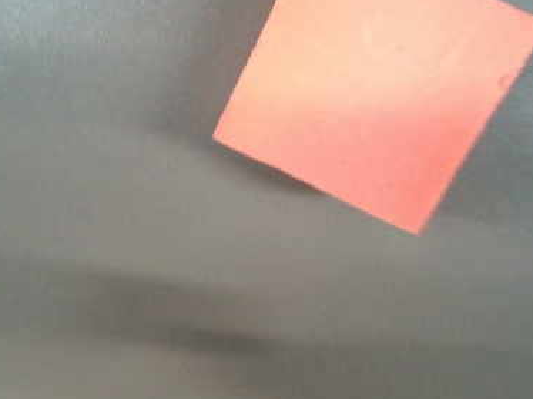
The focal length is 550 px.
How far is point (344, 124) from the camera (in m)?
0.145
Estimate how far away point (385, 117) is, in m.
0.143
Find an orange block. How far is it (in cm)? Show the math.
Position in the image: (381, 69)
Opposite edges: (265, 27), (482, 129)
Apparent size = √((482 - 265)² + (129 - 27)²) = 240 px
Actual size ≈ 6.1 cm
Distance from the camera = focal length · actual size / apparent size = 550 · 6.1 / 240 = 14.0 cm
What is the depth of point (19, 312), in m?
0.241
